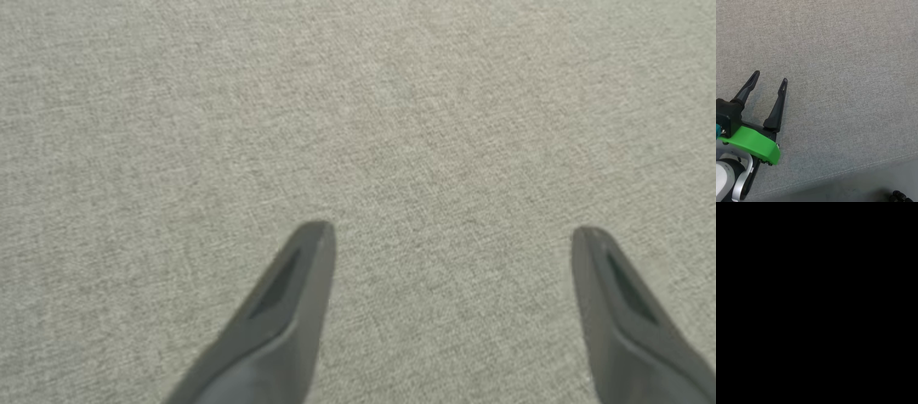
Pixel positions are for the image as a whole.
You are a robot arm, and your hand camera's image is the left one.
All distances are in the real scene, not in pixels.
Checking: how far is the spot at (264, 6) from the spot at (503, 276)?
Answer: 155 millimetres
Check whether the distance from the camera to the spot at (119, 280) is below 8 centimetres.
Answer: no
